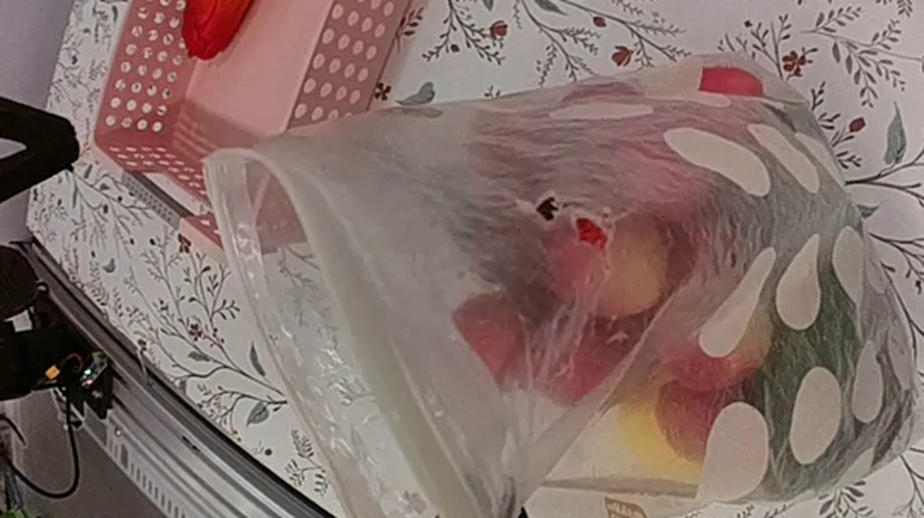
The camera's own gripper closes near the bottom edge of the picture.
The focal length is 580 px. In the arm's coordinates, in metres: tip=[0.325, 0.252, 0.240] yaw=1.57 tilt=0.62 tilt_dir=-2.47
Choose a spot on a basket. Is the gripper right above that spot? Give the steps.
Basket: at (259, 89)
Where the gripper would land: (651, 307)
Error right in the picture ~ -0.279 m
Error up in the picture ~ 0.152 m
Picture right, in the arm's axes = (cos(yaw), sin(yaw)) = (cos(1.57), sin(1.57)) = (0.001, 1.000)
Picture up, in the arm's axes = (-sin(yaw), cos(yaw)) = (-1.000, 0.001)
Move = error right * picture right + error up * picture up = -0.279 * (0.001, 1.000) + 0.152 * (-1.000, 0.001) = (-0.152, -0.279) m
Target = tip + move = (0.325, 0.252) + (-0.152, -0.279) = (0.173, -0.027) m
Length of the move = sqrt((-0.152)**2 + (-0.279)**2) = 0.318 m
Lined up (within 0.02 m)? 0.318 >= 0.02, so no
